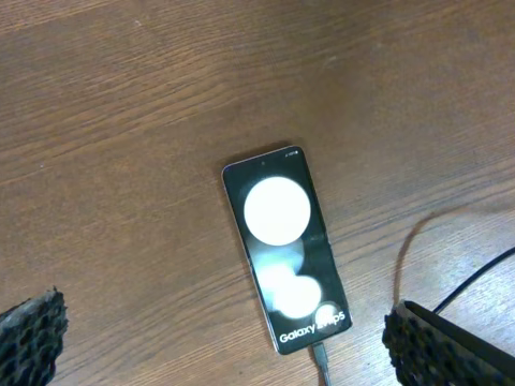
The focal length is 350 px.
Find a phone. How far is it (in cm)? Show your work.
Pixel: (267, 180)
Endpoints: (260, 156), (317, 341)
Size in pixels = √((317 - 260)² + (341 - 156)²) = 194 px
Actual size ≈ 16.4 cm
Distance from the camera = focal length × actual size / size in pixels = 350 × 16.4 / 194 = 29.6 cm
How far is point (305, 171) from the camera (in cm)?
29.0
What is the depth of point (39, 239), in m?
0.27
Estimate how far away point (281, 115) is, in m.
0.29
